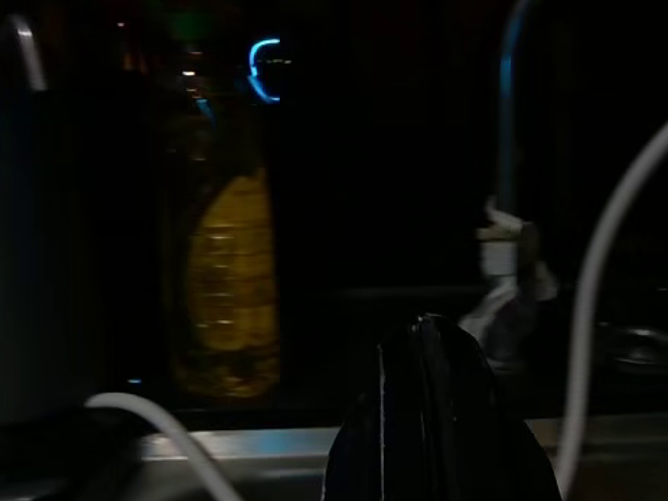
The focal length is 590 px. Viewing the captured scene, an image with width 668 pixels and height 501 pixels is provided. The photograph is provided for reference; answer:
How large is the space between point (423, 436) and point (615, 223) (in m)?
0.29

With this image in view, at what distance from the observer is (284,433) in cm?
39.3

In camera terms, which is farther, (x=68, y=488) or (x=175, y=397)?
(x=175, y=397)

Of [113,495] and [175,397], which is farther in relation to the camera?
[175,397]

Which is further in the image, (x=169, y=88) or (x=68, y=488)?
(x=169, y=88)

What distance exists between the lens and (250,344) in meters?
0.42

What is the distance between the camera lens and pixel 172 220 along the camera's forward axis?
417 mm

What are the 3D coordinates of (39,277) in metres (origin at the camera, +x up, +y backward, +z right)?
(-0.017, -0.375, -0.182)

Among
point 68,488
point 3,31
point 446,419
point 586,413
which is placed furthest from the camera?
point 586,413

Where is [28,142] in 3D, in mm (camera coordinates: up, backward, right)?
(65, -362, -182)

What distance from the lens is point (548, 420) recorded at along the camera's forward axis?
1.236 feet

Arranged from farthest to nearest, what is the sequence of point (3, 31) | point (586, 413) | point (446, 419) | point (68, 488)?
point (586, 413) > point (68, 488) > point (3, 31) > point (446, 419)

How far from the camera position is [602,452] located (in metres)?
0.36

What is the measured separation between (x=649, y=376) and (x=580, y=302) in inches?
3.86

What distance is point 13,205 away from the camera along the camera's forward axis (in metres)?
0.36

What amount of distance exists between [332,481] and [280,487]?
324 millimetres

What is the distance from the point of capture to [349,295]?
0.47 metres

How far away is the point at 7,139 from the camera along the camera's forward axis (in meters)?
0.35

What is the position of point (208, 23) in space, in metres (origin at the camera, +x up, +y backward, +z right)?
(0.145, -0.377, -0.079)

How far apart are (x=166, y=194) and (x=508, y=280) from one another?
0.784ft

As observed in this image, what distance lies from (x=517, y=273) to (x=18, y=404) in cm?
32.4

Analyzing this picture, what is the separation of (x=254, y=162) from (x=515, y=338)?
0.21 m

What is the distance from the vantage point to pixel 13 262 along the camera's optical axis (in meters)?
0.36
